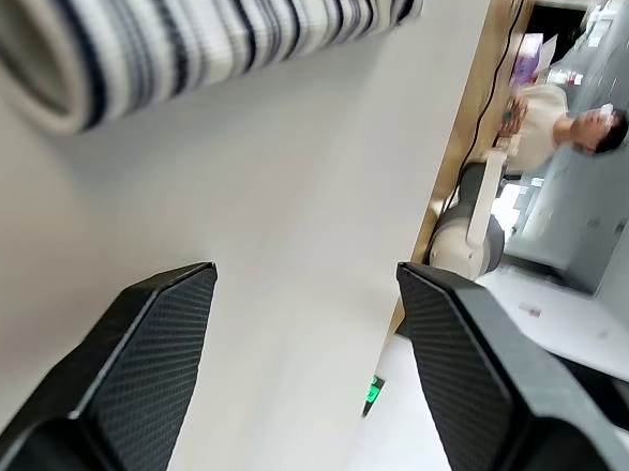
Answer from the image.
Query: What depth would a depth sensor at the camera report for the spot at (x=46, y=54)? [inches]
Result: ~2.1 inches
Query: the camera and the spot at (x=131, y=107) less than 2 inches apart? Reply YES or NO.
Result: NO
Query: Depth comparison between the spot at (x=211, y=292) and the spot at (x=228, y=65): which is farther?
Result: The spot at (x=211, y=292)
